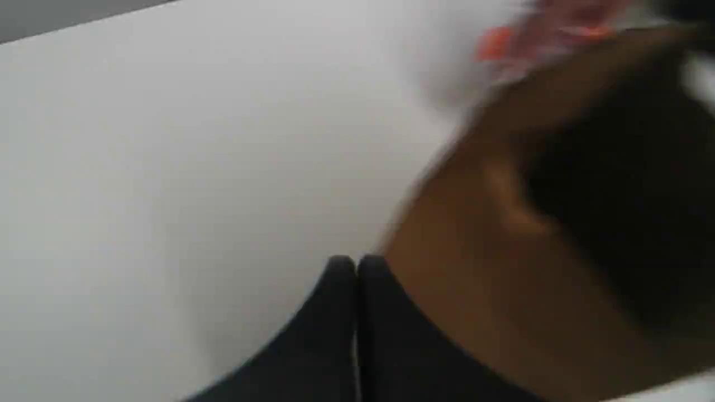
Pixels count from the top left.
the surface at (199, 365) / the surface at (399, 31) distance (millimeters)	445
lens-to-surface at (375, 181) distance (millimeters)	528
the surface at (133, 73) depth (millimeters)	573
